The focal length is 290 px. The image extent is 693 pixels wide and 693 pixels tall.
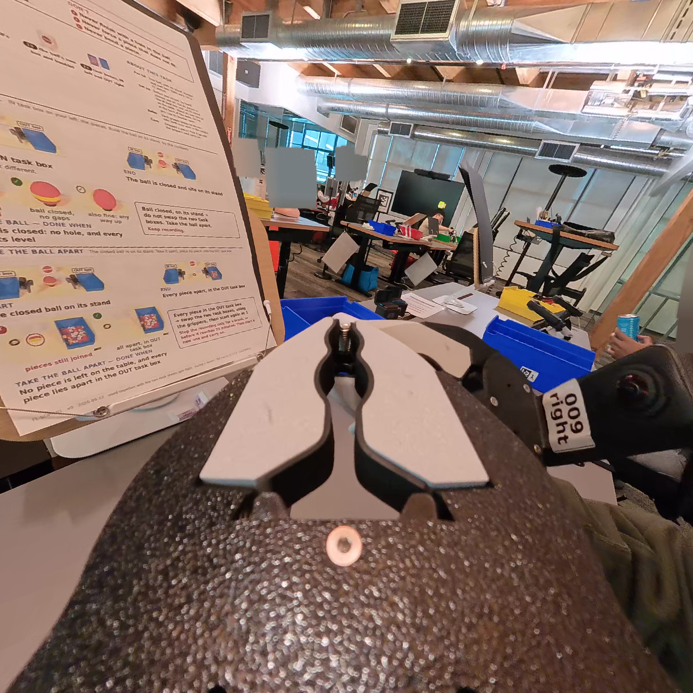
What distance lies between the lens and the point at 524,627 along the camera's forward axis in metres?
0.041

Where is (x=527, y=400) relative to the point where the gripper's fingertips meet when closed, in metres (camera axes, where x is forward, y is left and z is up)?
(0.051, -0.121, -0.046)

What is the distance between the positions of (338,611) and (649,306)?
260.78 inches

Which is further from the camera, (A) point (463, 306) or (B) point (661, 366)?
(A) point (463, 306)

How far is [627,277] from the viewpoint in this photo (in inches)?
186.13

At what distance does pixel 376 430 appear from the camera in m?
0.074

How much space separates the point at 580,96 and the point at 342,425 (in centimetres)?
595.9

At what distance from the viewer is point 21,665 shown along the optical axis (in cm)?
20.5

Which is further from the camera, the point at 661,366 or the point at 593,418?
the point at 593,418

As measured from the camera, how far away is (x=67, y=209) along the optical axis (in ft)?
0.891

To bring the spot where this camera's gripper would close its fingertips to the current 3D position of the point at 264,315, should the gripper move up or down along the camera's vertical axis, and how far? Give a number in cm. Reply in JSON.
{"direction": "up", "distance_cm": 3.7}

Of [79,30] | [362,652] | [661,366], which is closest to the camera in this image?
[362,652]

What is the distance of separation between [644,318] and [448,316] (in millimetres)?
5487

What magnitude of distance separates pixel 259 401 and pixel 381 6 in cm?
577.2

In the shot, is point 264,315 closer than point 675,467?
Yes

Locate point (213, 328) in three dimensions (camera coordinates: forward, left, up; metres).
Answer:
(0.381, 0.174, 0.024)

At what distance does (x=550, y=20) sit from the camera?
252.1 centimetres

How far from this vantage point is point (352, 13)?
13.179 ft

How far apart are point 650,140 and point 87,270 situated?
255.80 inches

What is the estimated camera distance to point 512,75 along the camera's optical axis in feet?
14.588

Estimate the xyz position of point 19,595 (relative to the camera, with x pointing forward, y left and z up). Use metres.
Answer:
(0.233, 0.262, -0.200)

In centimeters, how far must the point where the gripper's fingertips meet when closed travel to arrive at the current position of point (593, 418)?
14.6

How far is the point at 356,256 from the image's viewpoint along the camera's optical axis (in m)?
3.812

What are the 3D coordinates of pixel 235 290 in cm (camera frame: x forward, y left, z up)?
(41.3, 15.7, 8.0)

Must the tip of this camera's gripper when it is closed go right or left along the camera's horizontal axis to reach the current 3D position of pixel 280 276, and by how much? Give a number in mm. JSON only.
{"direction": "left", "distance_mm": 589}

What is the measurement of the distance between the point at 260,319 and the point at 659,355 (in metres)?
0.417

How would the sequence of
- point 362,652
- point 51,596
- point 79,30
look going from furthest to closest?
point 79,30 → point 51,596 → point 362,652
